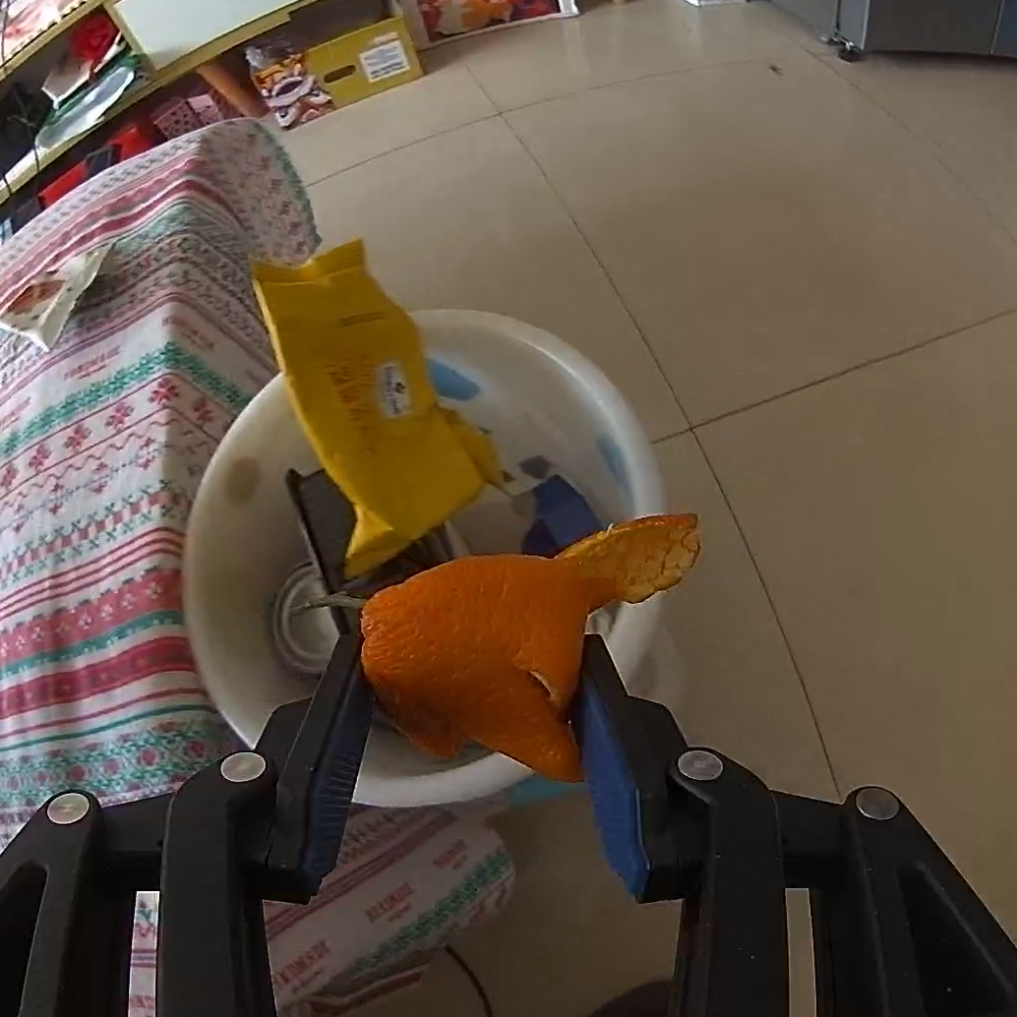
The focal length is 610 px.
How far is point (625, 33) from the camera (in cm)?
81.7
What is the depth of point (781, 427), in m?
0.50
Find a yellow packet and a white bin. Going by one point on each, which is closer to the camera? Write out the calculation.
Yellow packet: at (361, 417), depth: about 21.5 cm
White bin: at (231, 497), depth: about 24.3 cm
Compare the depths: 21.5 < 24.3
Answer: yellow packet
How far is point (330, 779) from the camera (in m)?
0.08
